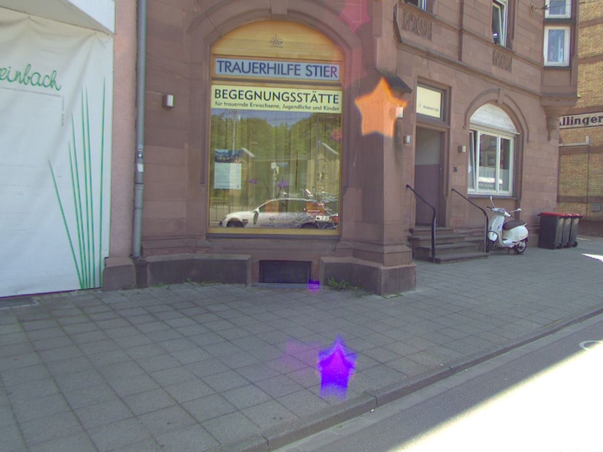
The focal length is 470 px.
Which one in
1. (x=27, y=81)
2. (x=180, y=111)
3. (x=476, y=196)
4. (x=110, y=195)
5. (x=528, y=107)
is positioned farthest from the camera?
(x=528, y=107)

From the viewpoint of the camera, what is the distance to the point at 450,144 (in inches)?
439

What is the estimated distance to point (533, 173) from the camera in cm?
1385

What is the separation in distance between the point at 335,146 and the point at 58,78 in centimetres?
408

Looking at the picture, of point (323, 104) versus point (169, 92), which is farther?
point (323, 104)

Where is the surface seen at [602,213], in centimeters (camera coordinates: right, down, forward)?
(1277, -50, 1929)

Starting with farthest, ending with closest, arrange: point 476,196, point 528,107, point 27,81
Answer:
1. point 528,107
2. point 476,196
3. point 27,81

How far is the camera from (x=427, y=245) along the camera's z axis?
9.95 m

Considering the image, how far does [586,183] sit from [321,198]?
17.0 m

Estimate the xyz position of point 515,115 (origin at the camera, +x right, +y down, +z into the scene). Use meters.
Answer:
(6.23, -3.09, 13.23)

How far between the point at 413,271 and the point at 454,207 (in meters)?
3.57

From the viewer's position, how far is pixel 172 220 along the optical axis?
696cm

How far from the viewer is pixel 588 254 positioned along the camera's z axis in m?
12.4

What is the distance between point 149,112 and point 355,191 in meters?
3.20

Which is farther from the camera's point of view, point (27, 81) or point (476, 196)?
point (476, 196)

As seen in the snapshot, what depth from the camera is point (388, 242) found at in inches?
268

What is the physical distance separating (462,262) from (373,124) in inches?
168

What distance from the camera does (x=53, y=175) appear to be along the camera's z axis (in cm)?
593

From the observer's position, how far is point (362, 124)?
711 centimetres

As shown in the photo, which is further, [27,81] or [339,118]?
[339,118]

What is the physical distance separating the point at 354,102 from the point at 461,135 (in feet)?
17.4

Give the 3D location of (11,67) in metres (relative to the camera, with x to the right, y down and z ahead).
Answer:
(-3.39, -1.79, 5.56)

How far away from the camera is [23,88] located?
565 cm
